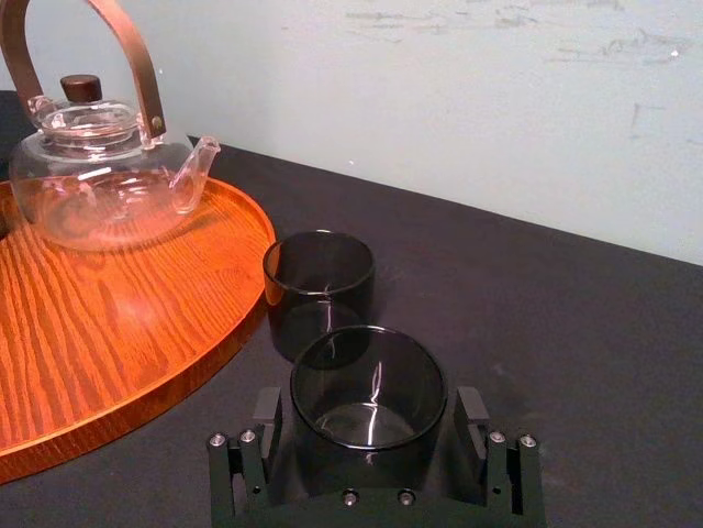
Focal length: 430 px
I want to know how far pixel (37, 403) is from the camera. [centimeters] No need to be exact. 23 cm.
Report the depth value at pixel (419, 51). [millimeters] 399 mm.
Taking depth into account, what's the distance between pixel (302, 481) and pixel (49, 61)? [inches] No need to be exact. 31 in.
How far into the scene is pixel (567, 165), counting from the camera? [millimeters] 384 mm.
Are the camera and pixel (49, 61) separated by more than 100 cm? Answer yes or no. No.
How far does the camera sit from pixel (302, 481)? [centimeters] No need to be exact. 19 cm.
